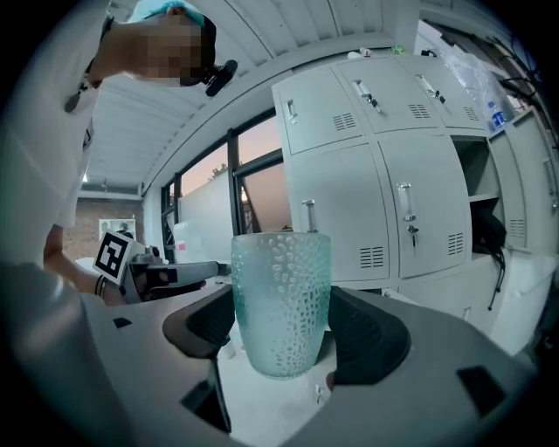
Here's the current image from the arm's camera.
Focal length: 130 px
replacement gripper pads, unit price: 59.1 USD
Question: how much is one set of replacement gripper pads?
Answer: The replacement gripper pads cost 59.1 USD.

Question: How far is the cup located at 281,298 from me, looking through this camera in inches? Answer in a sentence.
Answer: From the lens, the cup located at 281,298 is about 2.4 in away.

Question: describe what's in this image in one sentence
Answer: A wide-angle gripper view of a textured, translucent cup held between two dark fingers, with pale metal lockers and windows behind it and a person at the left.

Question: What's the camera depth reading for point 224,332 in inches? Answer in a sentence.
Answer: The photo places point 224,332 at a depth of 2.6 in.

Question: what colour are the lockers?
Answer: The lockers are white or very light grey.

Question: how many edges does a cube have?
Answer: A cube has 12 edges.

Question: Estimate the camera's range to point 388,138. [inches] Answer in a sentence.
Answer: From where the picture was taken, point 388,138 is about 11.6 in away.

